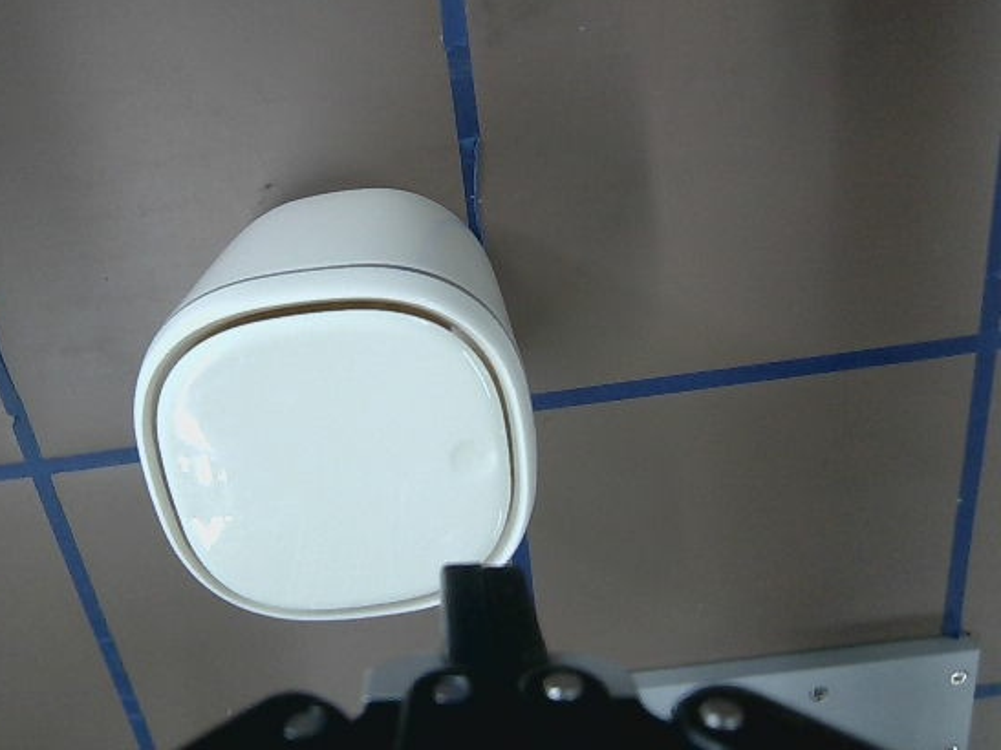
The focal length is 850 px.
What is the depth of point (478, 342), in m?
0.264
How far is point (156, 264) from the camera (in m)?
0.395
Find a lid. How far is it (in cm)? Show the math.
Position in the image: (332, 439)
Opposite edges: (162, 475), (509, 446)
Size in the image = √((509 − 162)² + (475 − 446)²) = 348 px
Actual size ≈ 11.5 cm
Distance = focal length × actual size / size in the image = 850 × 11.5 / 348 = 28.1 cm
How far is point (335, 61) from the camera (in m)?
0.358
